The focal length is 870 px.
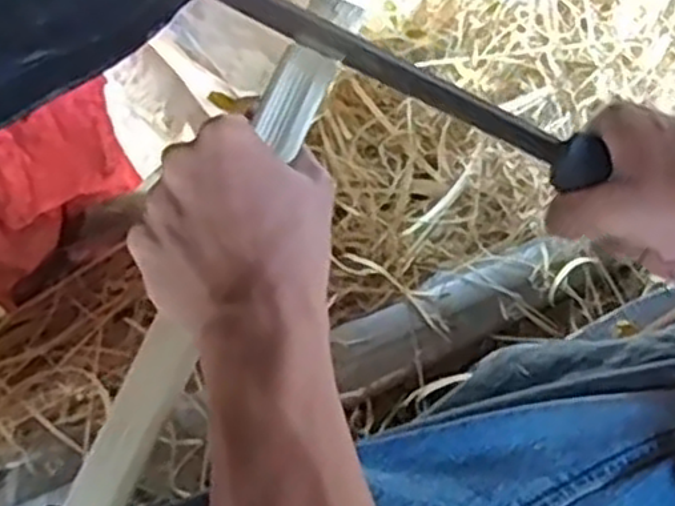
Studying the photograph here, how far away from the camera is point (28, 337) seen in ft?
3.545

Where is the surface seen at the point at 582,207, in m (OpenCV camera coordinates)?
(0.116, -0.021, 0.399)

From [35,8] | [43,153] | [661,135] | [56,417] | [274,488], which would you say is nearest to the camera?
[274,488]

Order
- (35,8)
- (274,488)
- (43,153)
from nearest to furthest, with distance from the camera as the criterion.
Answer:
(274,488)
(35,8)
(43,153)

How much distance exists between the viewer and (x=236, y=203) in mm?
419

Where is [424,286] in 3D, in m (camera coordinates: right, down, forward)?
(0.101, 0.039, 1.008)

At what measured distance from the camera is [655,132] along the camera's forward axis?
0.397 m

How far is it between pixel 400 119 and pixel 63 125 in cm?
41.9

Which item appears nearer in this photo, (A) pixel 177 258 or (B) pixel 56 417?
(A) pixel 177 258

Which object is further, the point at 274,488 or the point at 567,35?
the point at 567,35

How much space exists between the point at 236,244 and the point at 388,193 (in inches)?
25.70

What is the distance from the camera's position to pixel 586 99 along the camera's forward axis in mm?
1022

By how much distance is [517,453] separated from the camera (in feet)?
1.333

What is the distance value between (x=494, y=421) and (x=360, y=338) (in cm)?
58.5

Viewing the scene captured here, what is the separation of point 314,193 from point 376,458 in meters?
0.130

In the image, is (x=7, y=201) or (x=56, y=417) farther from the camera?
(x=56, y=417)

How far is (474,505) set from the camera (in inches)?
14.77

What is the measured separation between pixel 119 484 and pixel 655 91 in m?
0.815

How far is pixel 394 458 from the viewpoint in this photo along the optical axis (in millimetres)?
399

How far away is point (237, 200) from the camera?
0.420 meters

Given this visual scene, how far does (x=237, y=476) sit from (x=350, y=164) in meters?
0.736

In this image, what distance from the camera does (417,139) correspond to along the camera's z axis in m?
1.052

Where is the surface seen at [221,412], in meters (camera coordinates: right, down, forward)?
(-0.045, 0.064, 0.367)
